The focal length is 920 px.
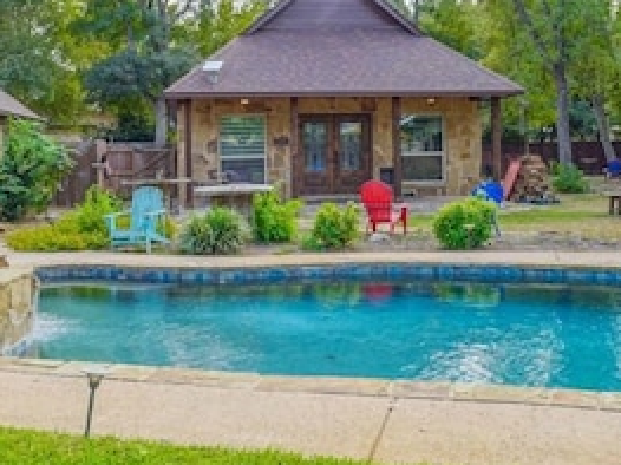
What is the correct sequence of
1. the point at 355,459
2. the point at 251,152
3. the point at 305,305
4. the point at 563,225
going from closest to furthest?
the point at 355,459 < the point at 305,305 < the point at 563,225 < the point at 251,152

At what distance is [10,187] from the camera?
626 inches

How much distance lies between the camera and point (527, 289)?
10.4 m

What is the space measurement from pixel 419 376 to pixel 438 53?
14.8 m

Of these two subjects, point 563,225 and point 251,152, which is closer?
point 563,225

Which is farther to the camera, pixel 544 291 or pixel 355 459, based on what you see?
pixel 544 291

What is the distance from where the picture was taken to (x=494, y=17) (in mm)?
27431

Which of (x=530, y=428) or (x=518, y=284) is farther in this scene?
(x=518, y=284)

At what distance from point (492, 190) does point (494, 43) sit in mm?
12856

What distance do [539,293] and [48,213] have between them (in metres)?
10.8

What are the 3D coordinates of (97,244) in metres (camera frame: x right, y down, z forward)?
(-2.94, 0.17, 12.55)

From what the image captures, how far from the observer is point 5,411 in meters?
4.66

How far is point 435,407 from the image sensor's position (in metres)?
4.77

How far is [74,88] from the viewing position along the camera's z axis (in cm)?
3706

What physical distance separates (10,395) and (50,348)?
2512mm

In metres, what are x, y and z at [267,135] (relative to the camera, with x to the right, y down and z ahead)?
(-0.92, -2.07, 19.66)

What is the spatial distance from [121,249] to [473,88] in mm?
9418

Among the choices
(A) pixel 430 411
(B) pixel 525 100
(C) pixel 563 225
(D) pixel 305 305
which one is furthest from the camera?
(B) pixel 525 100

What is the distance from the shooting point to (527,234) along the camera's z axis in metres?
13.9

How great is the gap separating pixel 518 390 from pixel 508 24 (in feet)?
76.0

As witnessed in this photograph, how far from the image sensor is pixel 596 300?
32.2 ft

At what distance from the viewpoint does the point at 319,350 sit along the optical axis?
25.5ft

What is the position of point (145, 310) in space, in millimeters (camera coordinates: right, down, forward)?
(-1707, 805, 9372)
